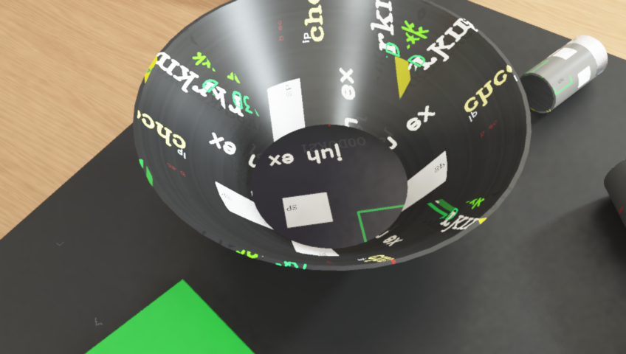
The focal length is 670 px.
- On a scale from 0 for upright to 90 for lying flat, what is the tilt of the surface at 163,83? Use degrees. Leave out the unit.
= 32
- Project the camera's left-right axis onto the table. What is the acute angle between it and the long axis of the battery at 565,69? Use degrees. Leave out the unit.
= 40
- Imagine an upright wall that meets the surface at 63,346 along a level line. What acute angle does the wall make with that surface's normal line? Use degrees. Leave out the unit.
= 0
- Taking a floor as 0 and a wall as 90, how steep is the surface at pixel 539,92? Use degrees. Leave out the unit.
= 90
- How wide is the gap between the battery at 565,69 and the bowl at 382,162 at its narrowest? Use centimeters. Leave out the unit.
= 5.7
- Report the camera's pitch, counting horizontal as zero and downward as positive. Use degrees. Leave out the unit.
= 52
